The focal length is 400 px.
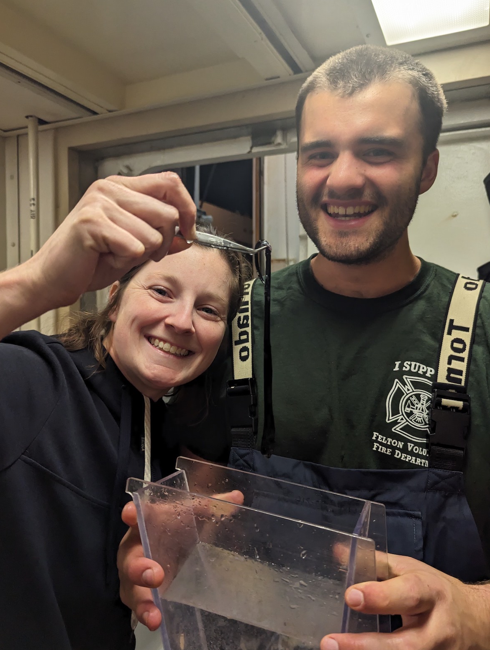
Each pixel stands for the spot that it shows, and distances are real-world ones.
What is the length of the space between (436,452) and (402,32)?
0.72 m

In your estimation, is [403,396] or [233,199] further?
[233,199]

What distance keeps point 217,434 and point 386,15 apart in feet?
2.68

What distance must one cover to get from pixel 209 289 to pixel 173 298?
0.07 m

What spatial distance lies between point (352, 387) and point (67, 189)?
2.60 ft

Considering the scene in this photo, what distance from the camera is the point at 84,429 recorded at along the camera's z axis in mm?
673

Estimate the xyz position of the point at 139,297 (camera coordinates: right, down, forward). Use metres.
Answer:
(-0.19, -0.05, 0.72)

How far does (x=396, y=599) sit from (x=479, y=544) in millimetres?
308

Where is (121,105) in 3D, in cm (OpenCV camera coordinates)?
(-27, -48, 86)

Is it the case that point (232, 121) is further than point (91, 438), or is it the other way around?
point (232, 121)

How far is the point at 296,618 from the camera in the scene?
44 cm

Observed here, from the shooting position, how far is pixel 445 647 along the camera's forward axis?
49cm

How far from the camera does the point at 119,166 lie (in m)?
0.98

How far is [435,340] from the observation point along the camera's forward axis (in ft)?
2.29

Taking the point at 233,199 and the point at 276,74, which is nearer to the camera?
the point at 276,74

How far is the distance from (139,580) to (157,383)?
29 cm

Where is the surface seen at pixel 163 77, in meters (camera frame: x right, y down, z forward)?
(-0.17, -0.52, 0.82)

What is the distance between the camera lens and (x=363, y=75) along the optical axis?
66 centimetres

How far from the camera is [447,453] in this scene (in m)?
0.65

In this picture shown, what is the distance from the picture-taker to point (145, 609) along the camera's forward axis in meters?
0.57

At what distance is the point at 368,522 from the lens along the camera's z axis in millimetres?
537
